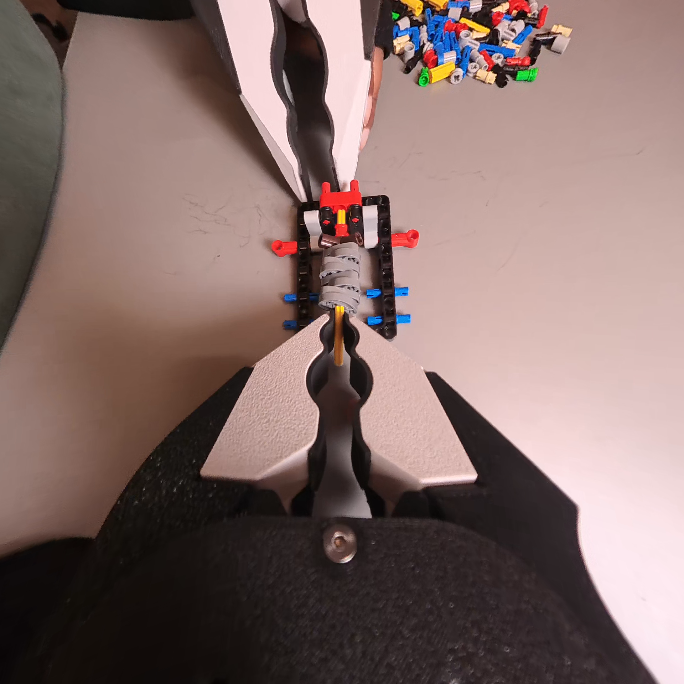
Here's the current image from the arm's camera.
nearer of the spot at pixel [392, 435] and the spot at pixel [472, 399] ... the spot at pixel [392, 435]
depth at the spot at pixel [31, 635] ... 130 millimetres
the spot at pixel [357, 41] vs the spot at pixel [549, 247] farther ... the spot at pixel [549, 247]
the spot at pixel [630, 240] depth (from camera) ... 162 millimetres
